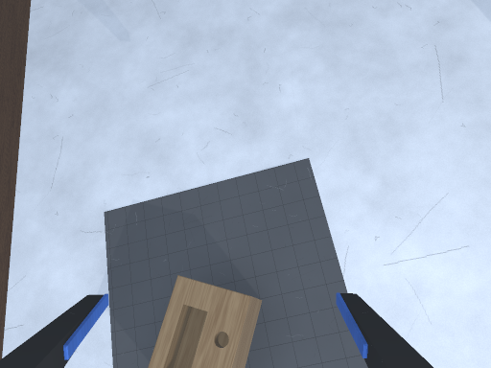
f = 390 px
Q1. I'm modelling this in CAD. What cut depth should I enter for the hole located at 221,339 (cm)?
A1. 1

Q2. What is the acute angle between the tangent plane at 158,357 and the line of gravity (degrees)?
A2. 90

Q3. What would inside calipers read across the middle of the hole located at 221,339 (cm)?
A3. 1

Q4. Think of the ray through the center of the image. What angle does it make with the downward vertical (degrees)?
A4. 23

